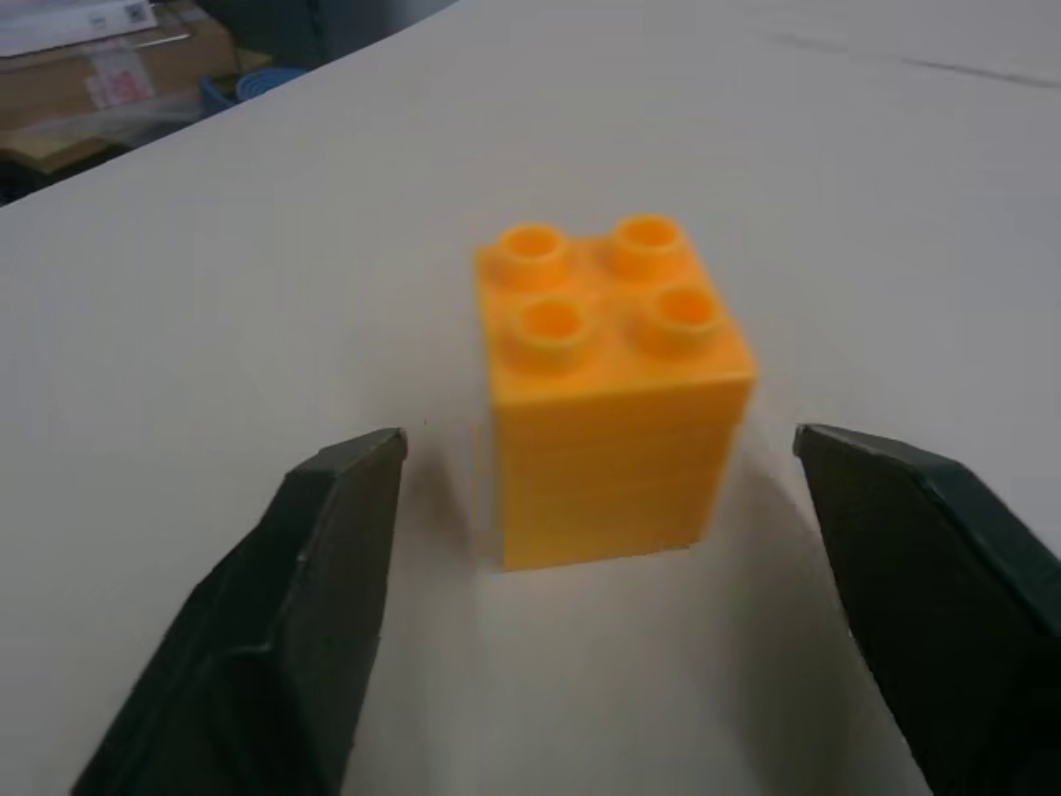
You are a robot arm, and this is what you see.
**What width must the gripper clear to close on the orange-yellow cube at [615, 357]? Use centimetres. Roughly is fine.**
3 centimetres

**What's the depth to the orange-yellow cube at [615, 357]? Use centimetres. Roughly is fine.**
8 centimetres

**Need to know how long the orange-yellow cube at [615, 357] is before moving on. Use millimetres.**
48 millimetres

